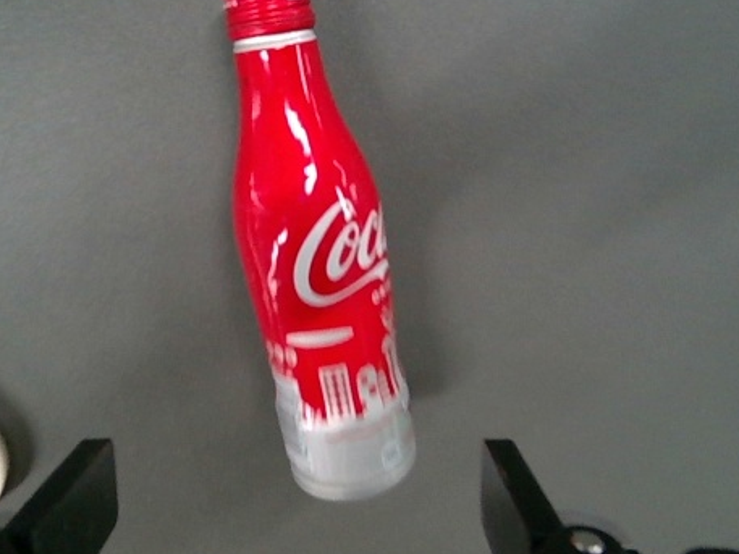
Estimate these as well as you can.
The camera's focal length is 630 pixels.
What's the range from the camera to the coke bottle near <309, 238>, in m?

0.186 m

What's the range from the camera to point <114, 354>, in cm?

25.0 cm

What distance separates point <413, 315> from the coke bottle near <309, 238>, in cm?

8.9 cm

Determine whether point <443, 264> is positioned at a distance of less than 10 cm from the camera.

No

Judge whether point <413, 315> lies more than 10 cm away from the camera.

Yes

